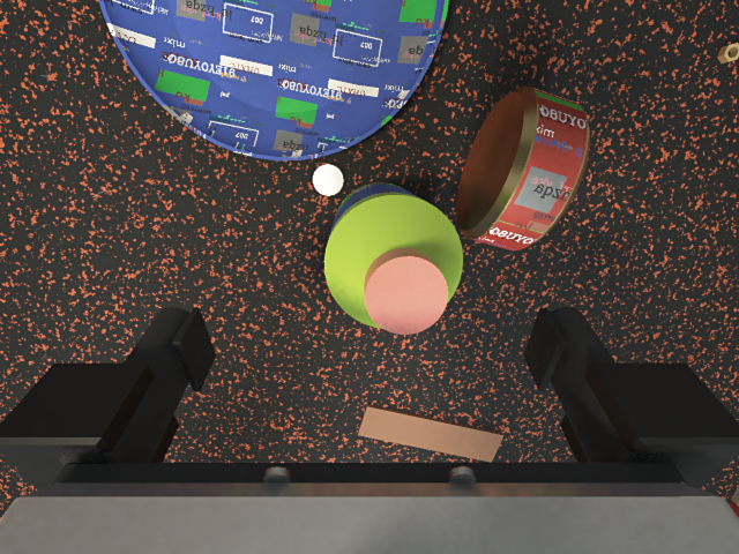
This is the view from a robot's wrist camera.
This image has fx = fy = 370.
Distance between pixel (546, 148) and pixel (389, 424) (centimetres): 23.6cm
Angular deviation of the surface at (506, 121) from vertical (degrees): 0 deg
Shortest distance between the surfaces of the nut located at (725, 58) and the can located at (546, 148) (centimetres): 12.5cm
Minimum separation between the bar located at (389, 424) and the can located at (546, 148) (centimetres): 16.0cm
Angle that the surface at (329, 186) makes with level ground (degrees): 0 deg
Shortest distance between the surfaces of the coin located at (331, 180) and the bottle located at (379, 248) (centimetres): 0.6cm
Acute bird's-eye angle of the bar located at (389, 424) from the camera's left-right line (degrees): 16 deg
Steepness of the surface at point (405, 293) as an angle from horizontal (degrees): 0 deg
